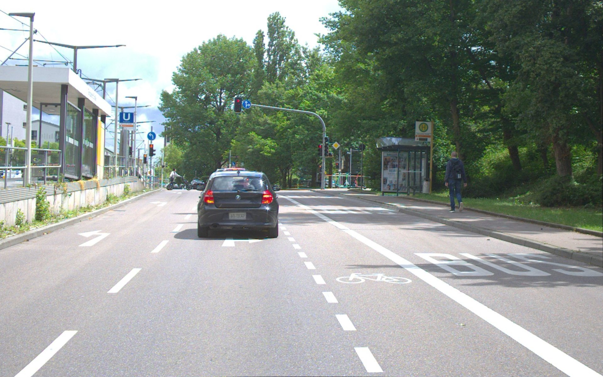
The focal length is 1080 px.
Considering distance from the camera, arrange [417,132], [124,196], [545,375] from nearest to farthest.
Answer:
[545,375] < [124,196] < [417,132]

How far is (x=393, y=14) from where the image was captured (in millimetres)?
45940

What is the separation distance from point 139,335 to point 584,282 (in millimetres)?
7031

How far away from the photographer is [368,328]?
10.2 m

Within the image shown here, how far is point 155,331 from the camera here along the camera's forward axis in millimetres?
9897

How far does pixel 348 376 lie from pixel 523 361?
1.59 metres

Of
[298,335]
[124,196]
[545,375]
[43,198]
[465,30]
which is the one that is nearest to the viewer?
[545,375]

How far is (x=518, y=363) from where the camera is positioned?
8.48m

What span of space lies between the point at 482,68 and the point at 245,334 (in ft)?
133

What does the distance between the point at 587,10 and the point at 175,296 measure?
2503 centimetres

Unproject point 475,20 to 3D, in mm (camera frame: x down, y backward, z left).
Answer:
(-7206, -47551, -7757)

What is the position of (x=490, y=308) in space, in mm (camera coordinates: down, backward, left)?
(1344, -11806, -2095)

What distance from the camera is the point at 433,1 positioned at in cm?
5352

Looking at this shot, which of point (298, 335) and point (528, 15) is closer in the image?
point (298, 335)

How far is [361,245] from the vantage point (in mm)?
20937

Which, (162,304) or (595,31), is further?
(595,31)

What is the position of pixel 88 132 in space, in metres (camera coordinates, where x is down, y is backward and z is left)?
(-1.61, -33.38, 6.55)

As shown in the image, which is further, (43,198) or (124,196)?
(124,196)

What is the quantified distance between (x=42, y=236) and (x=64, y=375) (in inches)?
584

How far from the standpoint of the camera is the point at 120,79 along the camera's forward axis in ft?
145

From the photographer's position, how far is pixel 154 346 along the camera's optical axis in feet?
29.9

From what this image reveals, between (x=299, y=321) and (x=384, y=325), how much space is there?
2.85ft

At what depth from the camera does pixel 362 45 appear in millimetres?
47055
